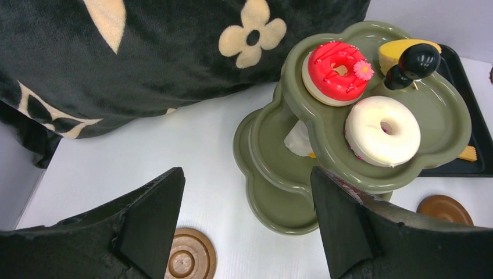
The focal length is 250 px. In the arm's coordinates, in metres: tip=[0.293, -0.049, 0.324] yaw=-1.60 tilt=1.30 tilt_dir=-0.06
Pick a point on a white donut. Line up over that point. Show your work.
White donut: pixel (384, 148)
Spot straight below the gripper: (229, 223)
Error right in the picture ≈ 0.125 m
Error up in the picture ≈ 0.038 m
Picture right, in the arm's axes = (cos(yaw), sin(yaw)) = (cos(-1.60), sin(-1.60)) = (-0.029, -1.000)
Picture up, in the arm's axes = (-sin(yaw), cos(yaw)) = (1.000, -0.029)
Move = error right * picture right + error up * picture up = 0.125 * (-0.029, -1.000) + 0.038 * (1.000, -0.029) = (0.034, -0.126) m
New position = tip + move = (0.293, -0.049) + (0.034, -0.126) = (0.327, -0.175) m
Distance to move = sqrt(0.034^2 + (-0.126)^2) = 0.131 m
Already lined up (within 0.02 m)? 0.131 >= 0.02, so no
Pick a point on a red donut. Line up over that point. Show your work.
Red donut: pixel (338, 89)
Spot straight below the gripper: (229, 223)
Error right in the picture ≈ 0.090 m
Error up in the picture ≈ 0.095 m
Picture right, in the arm's axes = (cos(yaw), sin(yaw)) = (cos(-1.60), sin(-1.60)) = (-0.029, -1.000)
Picture up, in the arm's axes = (-sin(yaw), cos(yaw)) = (1.000, -0.029)
Move = error right * picture right + error up * picture up = 0.090 * (-0.029, -1.000) + 0.095 * (1.000, -0.029) = (0.092, -0.093) m
New position = tip + move = (0.293, -0.049) + (0.092, -0.093) = (0.385, -0.142) m
Distance to move = sqrt(0.092^2 + (-0.093)^2) = 0.131 m
Already lined up (within 0.02 m)? 0.131 >= 0.02, so no
